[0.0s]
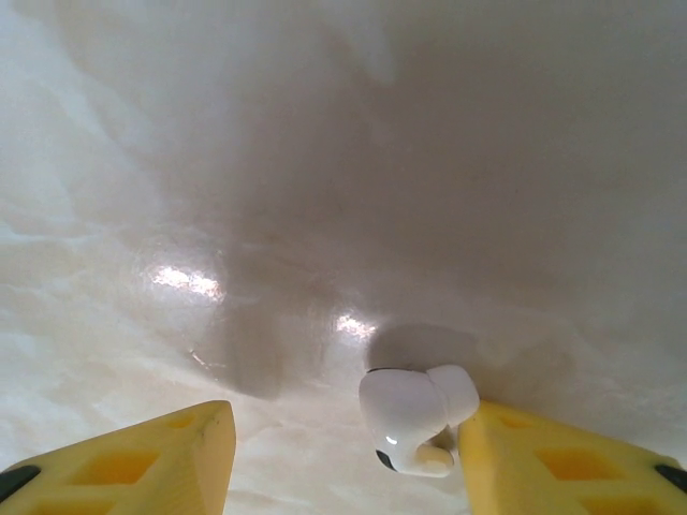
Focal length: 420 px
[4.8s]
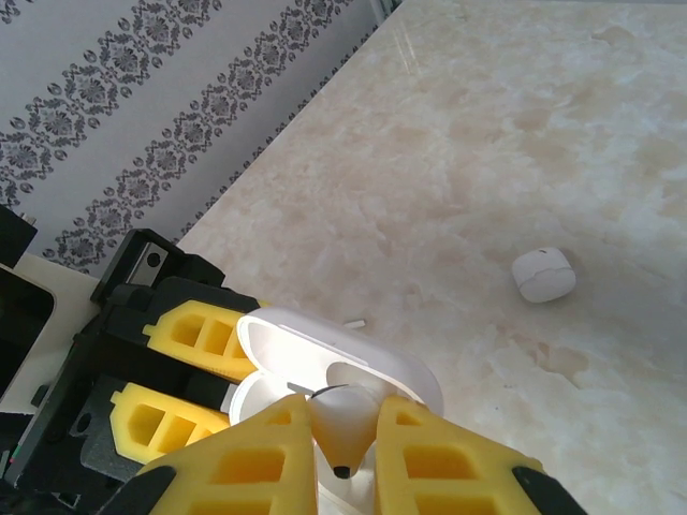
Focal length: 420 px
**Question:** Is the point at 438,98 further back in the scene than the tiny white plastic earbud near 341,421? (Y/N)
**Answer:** Y

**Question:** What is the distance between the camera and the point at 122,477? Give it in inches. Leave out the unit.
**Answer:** 4.7

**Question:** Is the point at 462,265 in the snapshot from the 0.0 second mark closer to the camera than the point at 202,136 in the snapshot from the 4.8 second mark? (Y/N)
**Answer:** Y

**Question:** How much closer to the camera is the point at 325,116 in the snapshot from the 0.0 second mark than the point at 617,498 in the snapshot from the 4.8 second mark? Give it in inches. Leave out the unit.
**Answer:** 8.3

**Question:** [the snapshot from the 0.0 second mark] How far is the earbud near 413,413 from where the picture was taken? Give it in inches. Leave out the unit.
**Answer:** 3.1

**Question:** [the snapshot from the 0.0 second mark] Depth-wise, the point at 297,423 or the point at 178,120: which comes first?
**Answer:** point at 178,120

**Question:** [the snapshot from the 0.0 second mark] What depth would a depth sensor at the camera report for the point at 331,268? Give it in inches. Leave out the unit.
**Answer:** 3.2

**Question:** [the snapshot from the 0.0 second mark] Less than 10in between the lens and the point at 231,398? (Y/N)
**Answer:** Y

